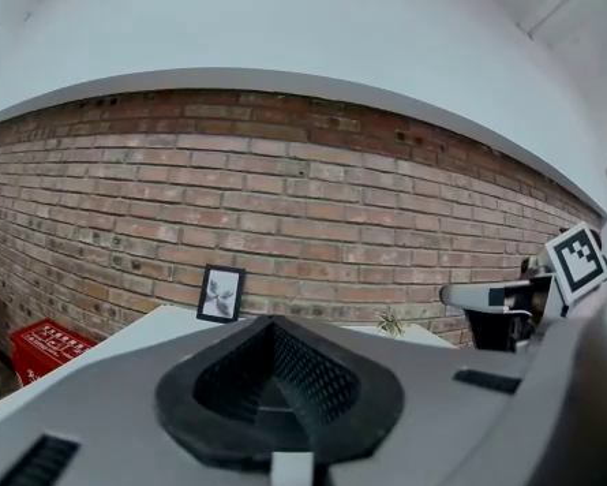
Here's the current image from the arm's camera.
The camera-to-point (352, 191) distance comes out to 61.4 cm.
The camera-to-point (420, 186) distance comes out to 65.5 cm.
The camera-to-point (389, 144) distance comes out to 63.2 cm.
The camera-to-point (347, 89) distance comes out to 49.3 cm.
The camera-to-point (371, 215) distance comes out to 62.6 cm.
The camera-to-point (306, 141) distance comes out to 58.4 cm.
